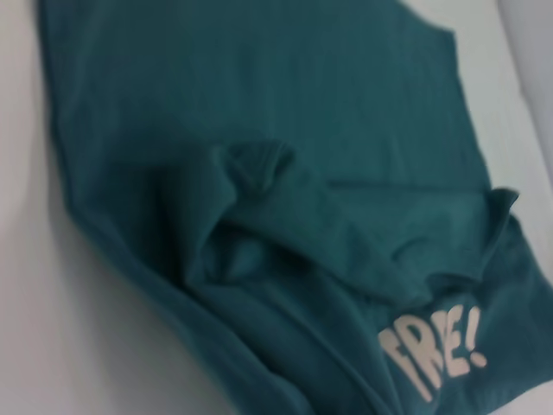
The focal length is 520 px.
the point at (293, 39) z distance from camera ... 0.376 m
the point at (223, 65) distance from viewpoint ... 0.306 m
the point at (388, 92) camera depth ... 0.472 m
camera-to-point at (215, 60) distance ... 0.301 m
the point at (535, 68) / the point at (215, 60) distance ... 0.776 m
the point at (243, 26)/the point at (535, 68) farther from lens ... The point at (535, 68)
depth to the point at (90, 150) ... 0.226 m
